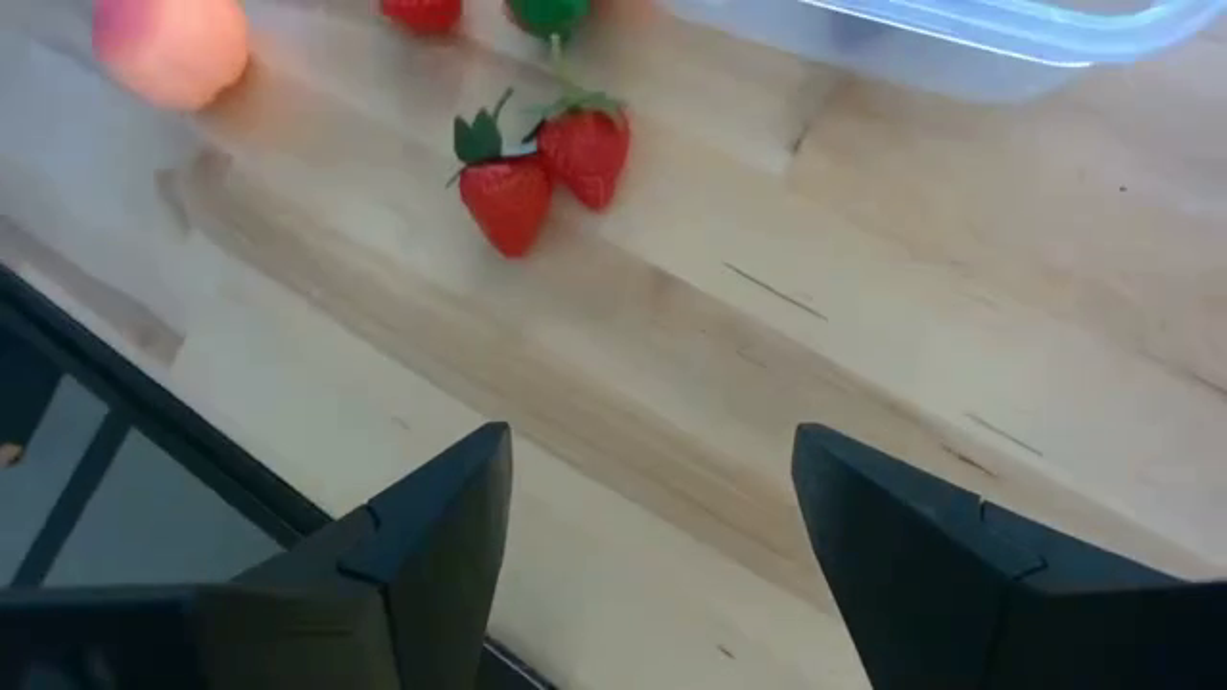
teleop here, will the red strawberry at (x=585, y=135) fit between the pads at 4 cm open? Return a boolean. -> True
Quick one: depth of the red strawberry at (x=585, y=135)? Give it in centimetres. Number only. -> 20.6
